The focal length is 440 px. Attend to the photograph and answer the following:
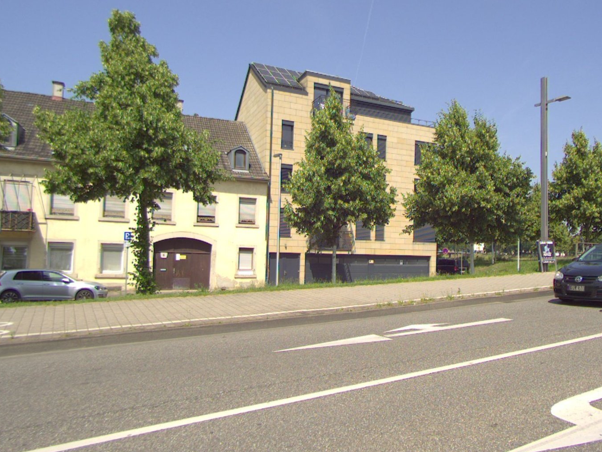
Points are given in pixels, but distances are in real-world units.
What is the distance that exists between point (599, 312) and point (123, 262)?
72.0ft

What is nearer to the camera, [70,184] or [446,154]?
[70,184]

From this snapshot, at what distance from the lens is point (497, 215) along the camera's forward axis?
64.0 ft

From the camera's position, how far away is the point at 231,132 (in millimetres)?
30442

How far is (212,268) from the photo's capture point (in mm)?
25641

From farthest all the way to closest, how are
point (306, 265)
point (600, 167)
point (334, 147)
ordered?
point (306, 265) → point (600, 167) → point (334, 147)

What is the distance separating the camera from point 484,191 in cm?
1791

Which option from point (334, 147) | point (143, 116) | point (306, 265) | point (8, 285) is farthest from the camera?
point (306, 265)

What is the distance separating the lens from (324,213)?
51.6 feet

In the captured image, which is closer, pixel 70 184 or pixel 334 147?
pixel 70 184

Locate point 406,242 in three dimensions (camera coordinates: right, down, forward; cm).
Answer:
(756, 117, 3081)

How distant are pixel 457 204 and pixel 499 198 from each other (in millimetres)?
2646

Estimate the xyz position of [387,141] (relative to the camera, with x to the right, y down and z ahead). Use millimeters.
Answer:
(6084, -5679, 30453)

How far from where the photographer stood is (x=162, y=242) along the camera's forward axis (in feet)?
81.8

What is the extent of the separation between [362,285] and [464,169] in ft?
30.4

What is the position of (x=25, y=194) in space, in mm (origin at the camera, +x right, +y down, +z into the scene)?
(-13645, -1471, 22425)

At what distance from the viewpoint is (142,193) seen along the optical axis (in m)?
13.5

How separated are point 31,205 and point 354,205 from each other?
16.7m

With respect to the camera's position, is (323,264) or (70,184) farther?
(323,264)

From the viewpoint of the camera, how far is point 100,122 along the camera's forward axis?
14.0 metres

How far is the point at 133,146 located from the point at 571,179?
2223 centimetres

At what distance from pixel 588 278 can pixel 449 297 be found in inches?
125

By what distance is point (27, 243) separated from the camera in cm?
2237
